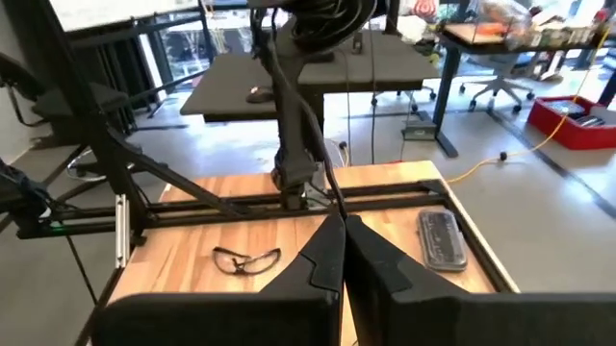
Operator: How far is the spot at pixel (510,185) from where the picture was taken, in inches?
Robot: 80.6 in
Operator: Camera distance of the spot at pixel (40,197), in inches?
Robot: 27.7 in
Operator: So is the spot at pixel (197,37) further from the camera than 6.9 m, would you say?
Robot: No
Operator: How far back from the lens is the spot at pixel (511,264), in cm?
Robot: 156.4 cm
